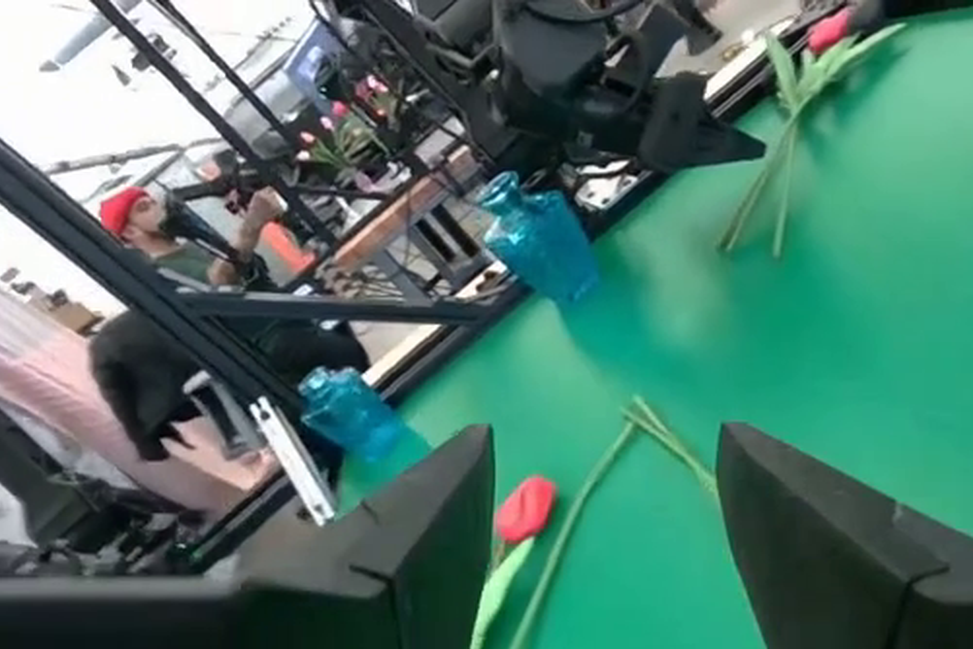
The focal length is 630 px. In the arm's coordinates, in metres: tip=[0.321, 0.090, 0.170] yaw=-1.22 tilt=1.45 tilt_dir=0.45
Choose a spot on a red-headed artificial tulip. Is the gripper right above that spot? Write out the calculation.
Red-headed artificial tulip: pixel (525, 510)
Going straight down, the gripper lands: below the image
Offset right in the image: about -0.150 m
Offset up in the image: about 0.200 m
Image right, in the arm's axes = (cos(yaw), sin(yaw)) = (cos(-1.22), sin(-1.22)) = (0.344, -0.939)
Image up, in the arm's axes = (-sin(yaw), cos(yaw)) = (0.939, 0.344)
Move = offset right * image right + offset up * image up = -0.150 * (0.344, -0.939) + 0.200 * (0.939, 0.344) = (0.136, 0.210) m
Goal = tip + move = (0.321, 0.090) + (0.136, 0.210) = (0.457, 0.300) m
Distance to move = sqrt(0.136^2 + 0.210^2) = 0.250 m
Lined up (within 0.02 m)? 0.250 >= 0.02, so no
